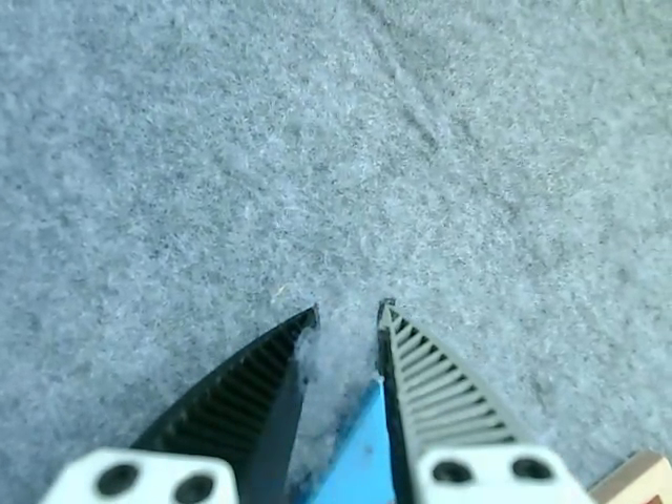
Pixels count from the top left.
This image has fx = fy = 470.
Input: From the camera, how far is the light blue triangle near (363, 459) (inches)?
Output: Roughly 5.3 inches from the viewpoint.
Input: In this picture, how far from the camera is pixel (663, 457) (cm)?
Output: It's about 16.3 centimeters away.
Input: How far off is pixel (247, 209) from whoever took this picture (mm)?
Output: 139 millimeters, roughly.
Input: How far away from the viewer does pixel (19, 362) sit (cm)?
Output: About 12.2 centimeters.
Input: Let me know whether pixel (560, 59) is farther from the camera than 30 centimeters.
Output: No.
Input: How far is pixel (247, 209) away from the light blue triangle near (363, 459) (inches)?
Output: Close to 3.1 inches.
